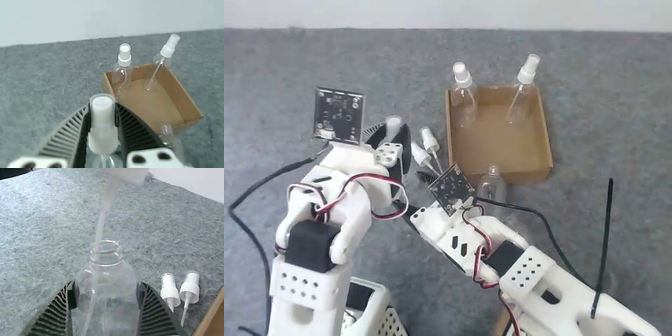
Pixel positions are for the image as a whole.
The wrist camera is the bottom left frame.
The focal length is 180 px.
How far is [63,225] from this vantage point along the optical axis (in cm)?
37.4

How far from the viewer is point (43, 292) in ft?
0.851

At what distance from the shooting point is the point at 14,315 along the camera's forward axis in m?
0.240

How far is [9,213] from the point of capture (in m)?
0.404

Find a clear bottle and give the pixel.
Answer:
(106,274)

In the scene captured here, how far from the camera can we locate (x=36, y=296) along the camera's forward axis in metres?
0.256

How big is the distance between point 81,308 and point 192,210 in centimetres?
39.5

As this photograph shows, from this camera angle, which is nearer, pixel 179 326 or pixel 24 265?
pixel 179 326

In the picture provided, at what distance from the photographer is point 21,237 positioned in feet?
1.132

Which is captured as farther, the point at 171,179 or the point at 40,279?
the point at 171,179

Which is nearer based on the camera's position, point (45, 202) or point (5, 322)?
point (5, 322)

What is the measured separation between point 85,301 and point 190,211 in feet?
1.267

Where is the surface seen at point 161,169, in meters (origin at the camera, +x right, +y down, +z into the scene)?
(0.149, -0.247, 0.542)

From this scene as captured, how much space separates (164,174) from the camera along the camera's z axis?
54.2 centimetres

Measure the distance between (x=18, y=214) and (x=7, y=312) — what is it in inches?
9.23

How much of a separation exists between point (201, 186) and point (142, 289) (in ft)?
1.548

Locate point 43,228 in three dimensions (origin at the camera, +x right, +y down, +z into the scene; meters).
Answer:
(-0.137, -0.048, 0.368)

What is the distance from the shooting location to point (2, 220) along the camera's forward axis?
0.386 meters
